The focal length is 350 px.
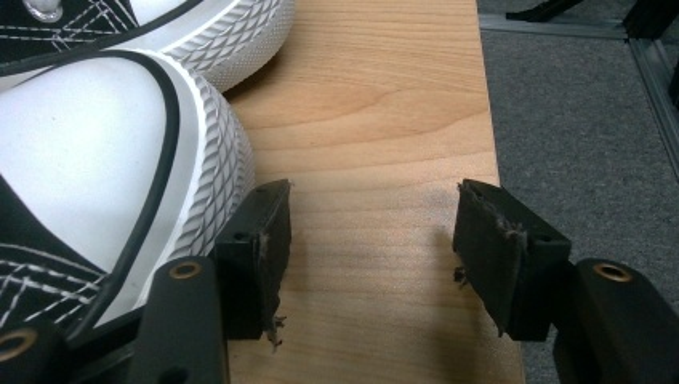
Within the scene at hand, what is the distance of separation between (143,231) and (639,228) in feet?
3.265

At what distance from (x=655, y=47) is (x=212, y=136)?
145.8 centimetres

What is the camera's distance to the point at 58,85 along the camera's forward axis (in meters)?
0.079

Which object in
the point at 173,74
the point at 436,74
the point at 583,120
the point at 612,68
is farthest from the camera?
the point at 612,68

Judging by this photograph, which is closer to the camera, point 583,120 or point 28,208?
point 28,208

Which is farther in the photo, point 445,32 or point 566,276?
point 445,32

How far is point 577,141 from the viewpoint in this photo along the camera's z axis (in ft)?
2.918

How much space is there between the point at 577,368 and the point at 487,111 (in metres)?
0.099

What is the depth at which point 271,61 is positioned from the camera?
6.11 inches

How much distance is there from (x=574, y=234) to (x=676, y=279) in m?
0.200

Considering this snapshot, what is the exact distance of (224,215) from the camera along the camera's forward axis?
0.078 metres

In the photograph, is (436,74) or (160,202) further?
(436,74)

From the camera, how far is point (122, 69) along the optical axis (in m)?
0.085

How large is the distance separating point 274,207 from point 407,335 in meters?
0.052

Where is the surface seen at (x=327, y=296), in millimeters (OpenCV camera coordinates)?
(-3, 31, 102)

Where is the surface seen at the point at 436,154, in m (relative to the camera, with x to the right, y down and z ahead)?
(0.035, -0.014, 0.126)

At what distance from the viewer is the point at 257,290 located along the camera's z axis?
6.6 centimetres

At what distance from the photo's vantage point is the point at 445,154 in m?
0.126

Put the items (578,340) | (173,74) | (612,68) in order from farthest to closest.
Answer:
(612,68) → (173,74) → (578,340)

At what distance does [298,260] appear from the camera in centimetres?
10.8

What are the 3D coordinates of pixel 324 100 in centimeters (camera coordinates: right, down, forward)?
(-0.6, -3.7, 14.2)

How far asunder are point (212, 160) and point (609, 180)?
101.0 centimetres

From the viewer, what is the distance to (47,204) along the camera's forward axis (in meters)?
0.067
